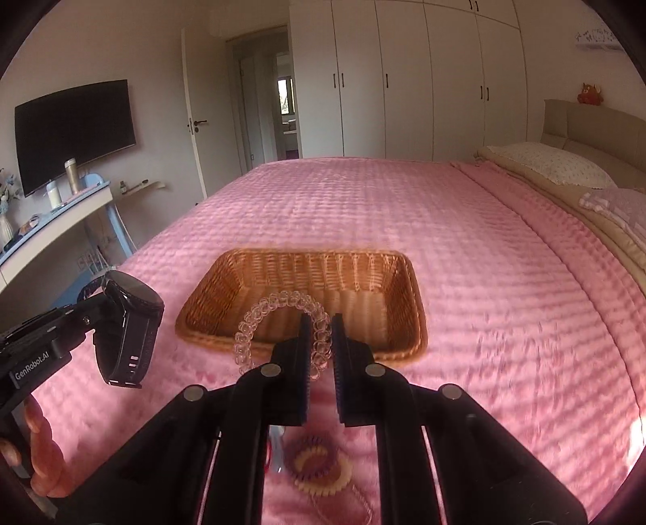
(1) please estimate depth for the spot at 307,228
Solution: 0.573 m
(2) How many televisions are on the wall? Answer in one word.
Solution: One
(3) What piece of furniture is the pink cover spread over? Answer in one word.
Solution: Bed
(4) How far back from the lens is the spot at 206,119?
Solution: 1.975 m
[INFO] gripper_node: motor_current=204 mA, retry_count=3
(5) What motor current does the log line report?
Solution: The log line reports a motor current of 204 mA.
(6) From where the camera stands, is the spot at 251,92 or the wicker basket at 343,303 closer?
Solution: the wicker basket at 343,303
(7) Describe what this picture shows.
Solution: A black gripper holds a clear beaded ring in front of a wicker basket on a pink bedspread, in a bedroom with white wardrobes and a wall-mounted TV.
